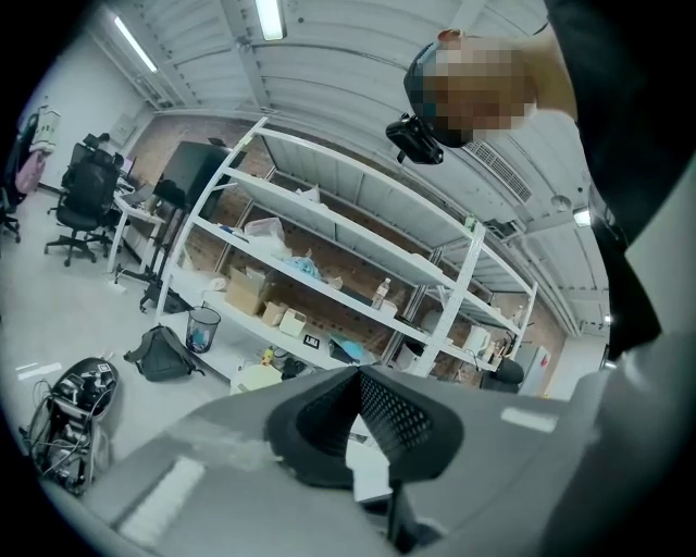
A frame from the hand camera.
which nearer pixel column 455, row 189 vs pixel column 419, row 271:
Pixel column 419, row 271
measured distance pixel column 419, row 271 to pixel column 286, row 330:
0.99 metres
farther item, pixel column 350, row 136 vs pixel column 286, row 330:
Pixel column 350, row 136
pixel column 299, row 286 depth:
1.53 metres
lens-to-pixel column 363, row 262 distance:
1.58 metres
